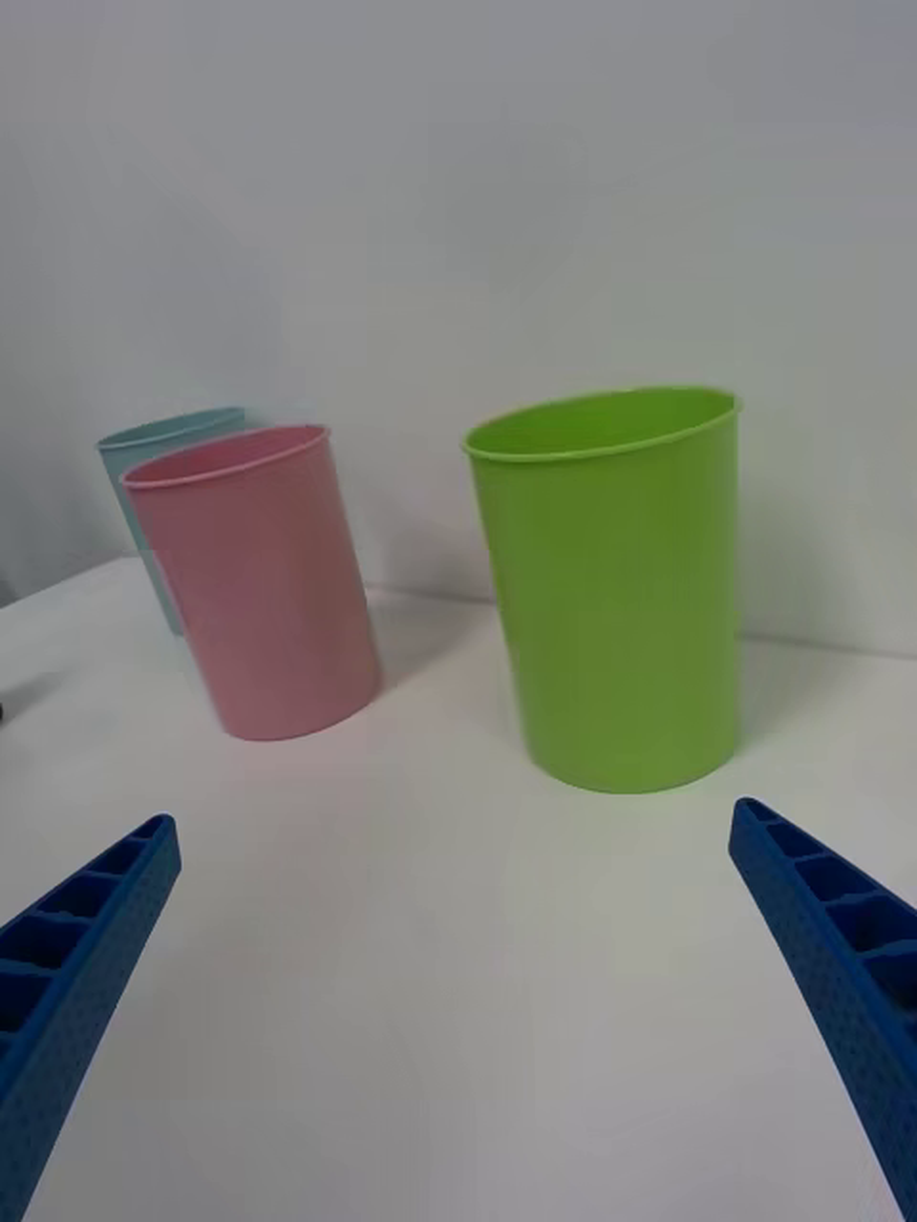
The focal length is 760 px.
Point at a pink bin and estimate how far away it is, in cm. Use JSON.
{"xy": [264, 583], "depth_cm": 53.7}
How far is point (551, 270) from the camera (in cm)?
53.7
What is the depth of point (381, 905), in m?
0.424
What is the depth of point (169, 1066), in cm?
36.0
